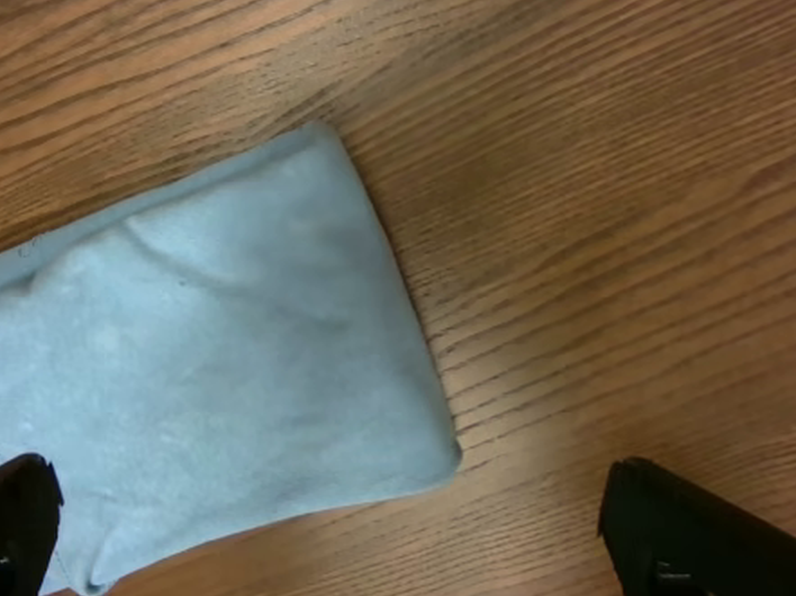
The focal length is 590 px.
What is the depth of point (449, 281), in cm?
23.8
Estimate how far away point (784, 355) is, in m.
0.238
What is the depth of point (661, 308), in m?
0.236
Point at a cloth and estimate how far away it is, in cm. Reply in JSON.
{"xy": [184, 350], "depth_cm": 21.5}
